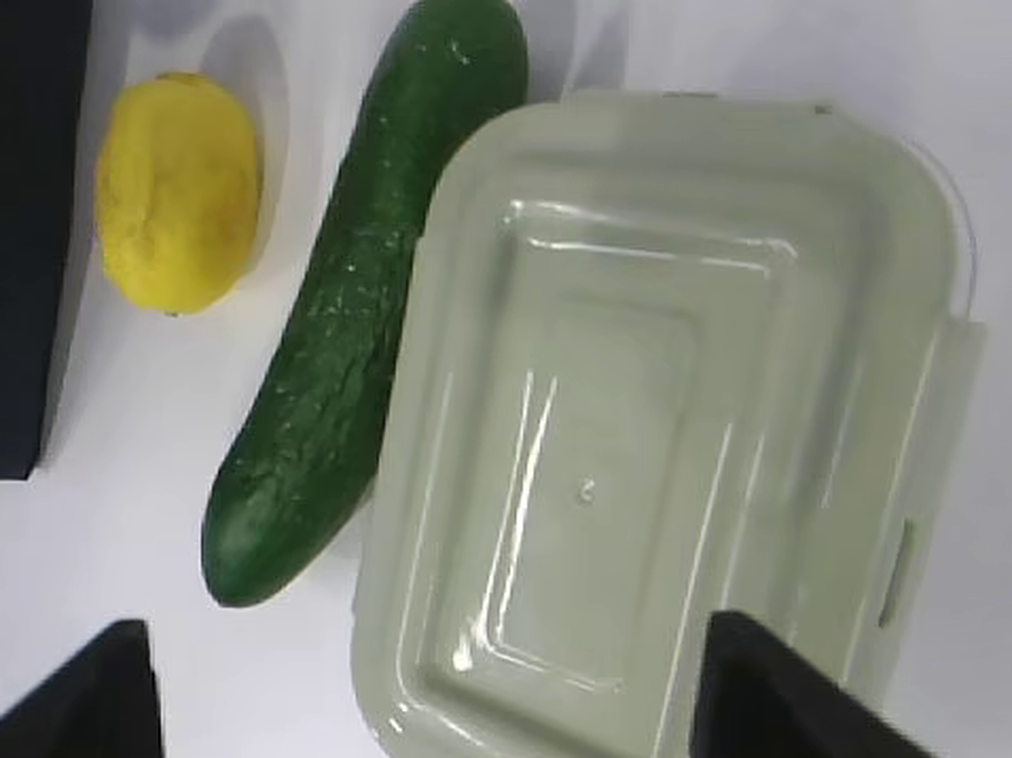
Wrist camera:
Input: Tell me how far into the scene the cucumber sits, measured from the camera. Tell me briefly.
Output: Its depth is about 264 mm.
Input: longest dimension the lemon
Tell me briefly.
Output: Best guess, 66 mm.
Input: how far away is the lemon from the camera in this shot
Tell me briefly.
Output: That's 287 mm.
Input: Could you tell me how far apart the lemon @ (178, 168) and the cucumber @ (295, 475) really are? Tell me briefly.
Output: That's roughly 94 mm.
